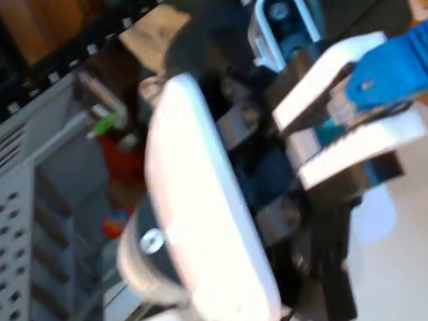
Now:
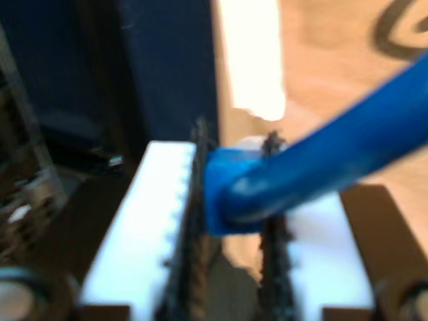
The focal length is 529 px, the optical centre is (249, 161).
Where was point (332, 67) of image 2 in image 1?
out of view
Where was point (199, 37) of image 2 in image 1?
out of view
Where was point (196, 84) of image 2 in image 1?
out of view
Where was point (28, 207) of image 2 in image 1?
out of view
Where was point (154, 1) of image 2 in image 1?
out of view
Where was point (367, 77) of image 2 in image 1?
out of view
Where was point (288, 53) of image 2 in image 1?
out of view
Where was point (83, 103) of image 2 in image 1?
out of view
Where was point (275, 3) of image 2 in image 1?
out of view
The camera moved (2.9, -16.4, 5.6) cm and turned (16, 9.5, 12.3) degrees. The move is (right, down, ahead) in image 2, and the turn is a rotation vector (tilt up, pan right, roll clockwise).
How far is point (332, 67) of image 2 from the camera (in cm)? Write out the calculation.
In image 1: out of view, so can't triangulate
Estimated depth: about 39.7 cm
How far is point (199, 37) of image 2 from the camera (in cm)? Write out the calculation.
In image 1: out of view, so can't triangulate
Estimated depth: about 47.9 cm
